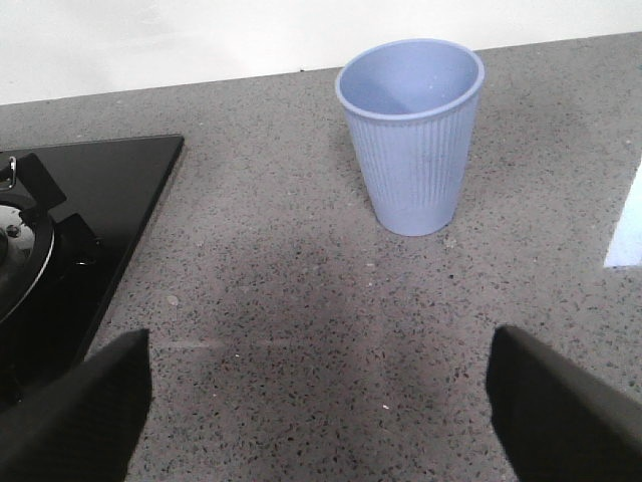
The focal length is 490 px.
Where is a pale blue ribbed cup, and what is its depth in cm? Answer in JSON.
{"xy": [408, 92], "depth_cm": 30.6}
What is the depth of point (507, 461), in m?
0.094
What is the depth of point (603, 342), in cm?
26.4
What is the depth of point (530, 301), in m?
0.288
